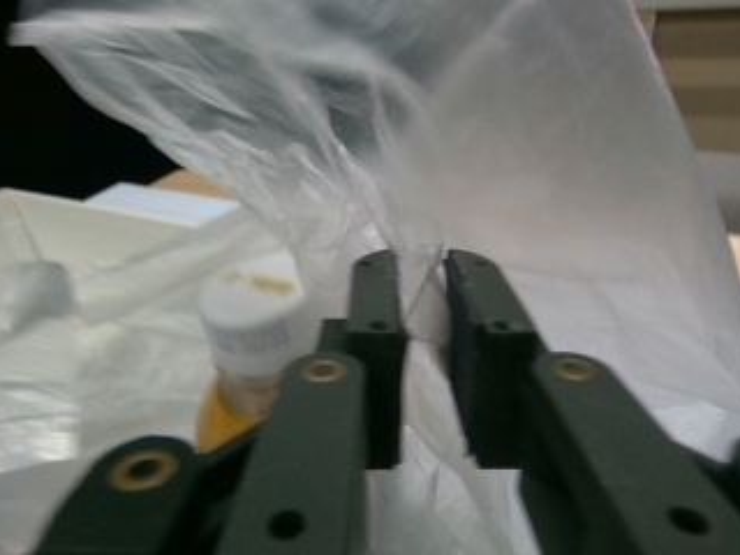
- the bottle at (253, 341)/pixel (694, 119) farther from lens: pixel (694, 119)
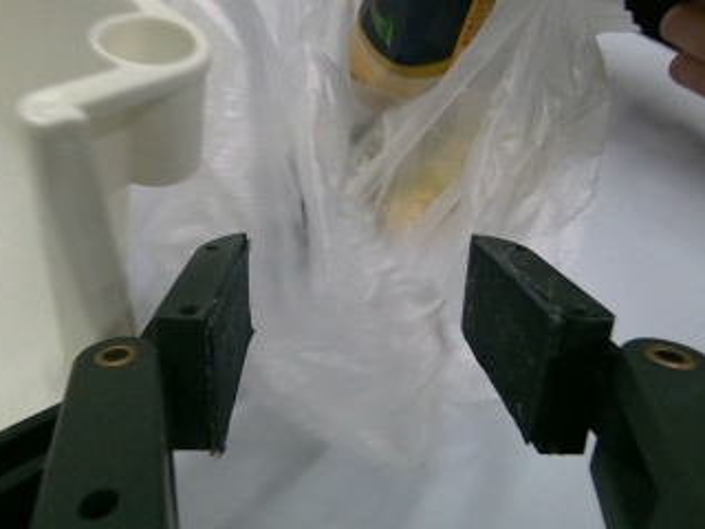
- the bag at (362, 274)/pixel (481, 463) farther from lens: the bag at (362, 274)
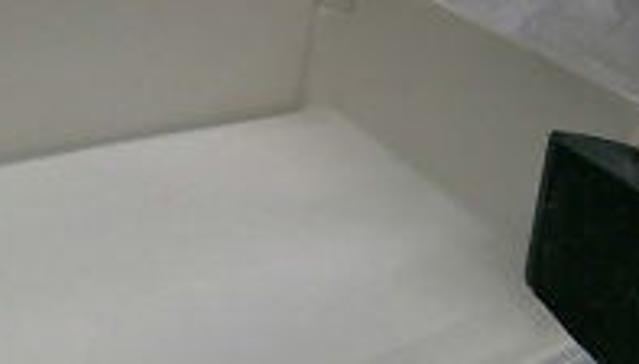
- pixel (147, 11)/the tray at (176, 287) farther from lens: pixel (147, 11)
